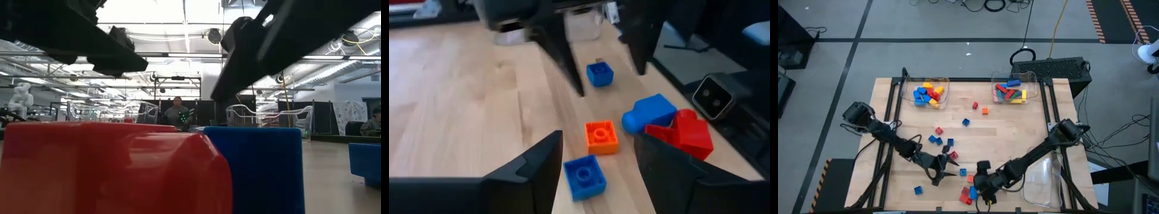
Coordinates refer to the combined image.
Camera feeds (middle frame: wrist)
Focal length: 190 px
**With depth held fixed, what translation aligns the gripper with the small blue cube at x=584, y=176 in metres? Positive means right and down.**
[-0.006, 0.068]

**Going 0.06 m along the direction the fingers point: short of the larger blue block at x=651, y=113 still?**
Yes

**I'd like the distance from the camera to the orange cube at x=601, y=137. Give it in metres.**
0.216

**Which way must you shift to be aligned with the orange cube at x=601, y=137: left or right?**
right

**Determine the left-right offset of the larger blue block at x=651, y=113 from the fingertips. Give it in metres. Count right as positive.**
0.069

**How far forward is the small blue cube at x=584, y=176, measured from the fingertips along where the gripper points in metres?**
0.054

